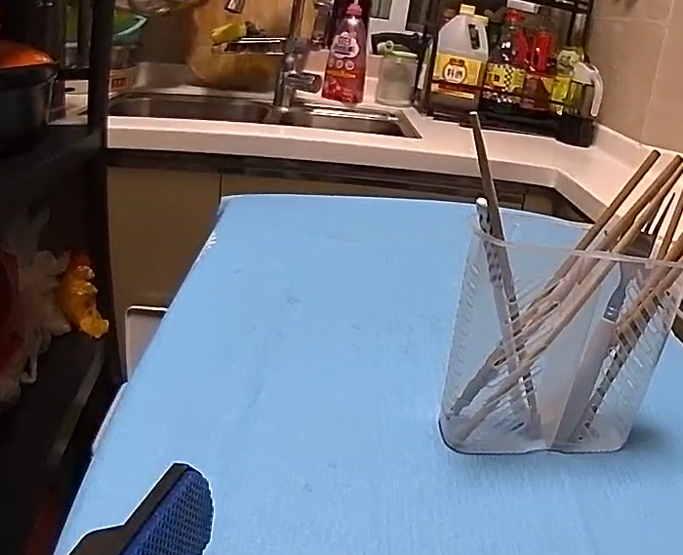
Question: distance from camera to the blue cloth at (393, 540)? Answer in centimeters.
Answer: 31.6

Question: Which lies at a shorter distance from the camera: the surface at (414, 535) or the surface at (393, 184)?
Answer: surface at (414, 535)

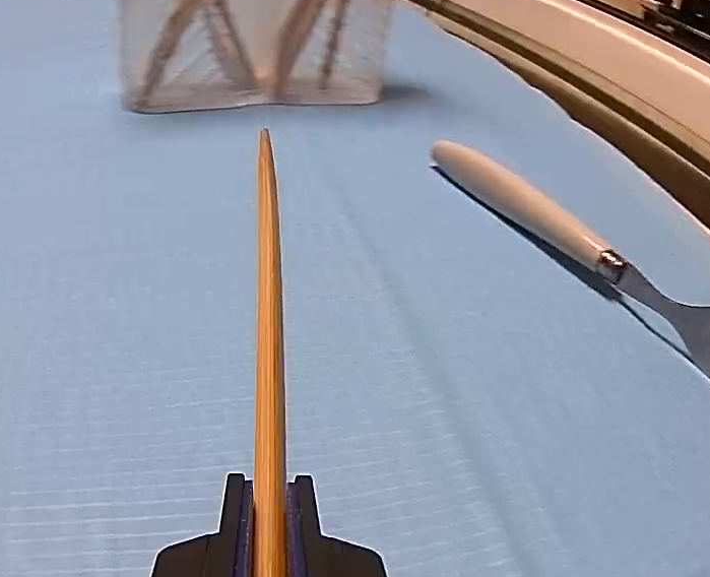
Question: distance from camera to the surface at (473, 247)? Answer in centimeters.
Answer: 23.1

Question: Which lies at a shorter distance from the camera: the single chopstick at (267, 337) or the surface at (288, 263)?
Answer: single chopstick at (267, 337)

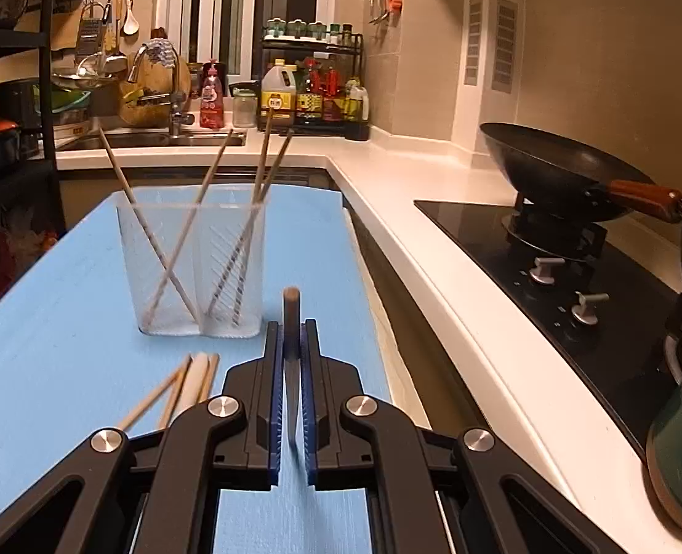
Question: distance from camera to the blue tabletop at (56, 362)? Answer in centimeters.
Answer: 30.9

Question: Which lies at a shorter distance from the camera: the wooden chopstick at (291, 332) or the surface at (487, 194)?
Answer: wooden chopstick at (291, 332)

